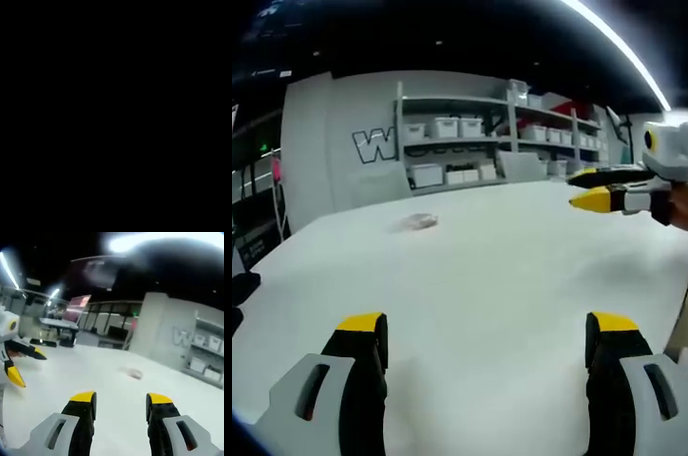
In the real scene, the surface at (450, 211) and the tabletop at pixel (491, 256) are separated by 36.8 cm, point to point.
The camera is separated from the tabletop at pixel (491, 256) by 27.9 cm.
The segment joining the surface at (537, 119) and the white table at pixel (491, 276) has a length of 353.8 cm.
The distance between the camera and the surface at (435, 349) comes out to 13.3 cm.
The z-distance from the camera to the white table at pixel (491, 276) is 22.8 cm.
The surface at (411, 182) lies at roughly 249.2 cm from the camera.
From the camera's viewpoint, the farther of the surface at (327, 168) and the surface at (578, 281) is the surface at (327, 168).
The range from the camera to the surface at (450, 211) is 62.7 cm.
